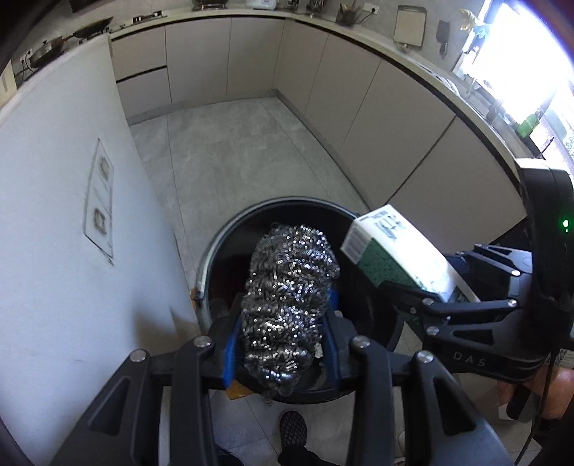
Prompt: What is the depth value of the surface at (291, 223)? In cm, please. Roughly is fine.
Response: ~30 cm

Prompt: Guess how far the steel wool scrubber seen at (287, 286) is from the lens. In cm, please. Roughly is fine.
Response: ~10 cm

Prompt: which of the round black trash bin seen at (212, 258) and the carton seen at (394, 251) does the camera see from farther away
Response: the round black trash bin

Prompt: distance the round black trash bin seen at (212, 258) and the surface at (160, 390)
In cm, please. Roughly is fine.
Response: ~16 cm

